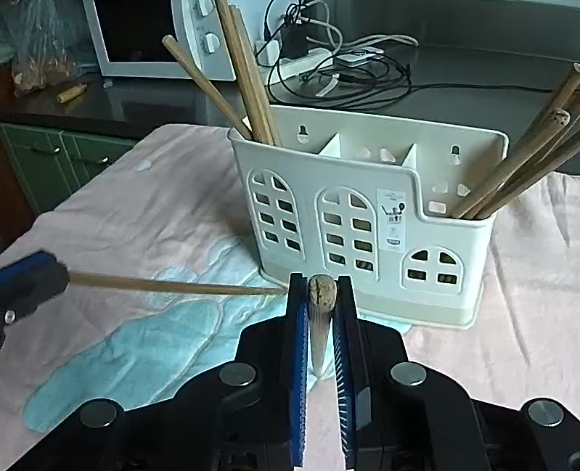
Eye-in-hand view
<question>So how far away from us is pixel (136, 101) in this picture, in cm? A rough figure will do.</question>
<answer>About 87 centimeters.</answer>
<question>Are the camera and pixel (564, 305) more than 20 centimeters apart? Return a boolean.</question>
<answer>True</answer>
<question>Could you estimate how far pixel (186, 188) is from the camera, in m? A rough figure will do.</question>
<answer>About 0.54 meters.</answer>
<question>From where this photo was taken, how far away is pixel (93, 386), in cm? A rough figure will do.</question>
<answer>About 33 centimeters.</answer>
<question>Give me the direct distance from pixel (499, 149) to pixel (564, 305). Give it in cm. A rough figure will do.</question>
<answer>About 16 centimeters.</answer>
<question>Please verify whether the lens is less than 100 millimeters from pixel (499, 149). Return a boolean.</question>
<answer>False</answer>
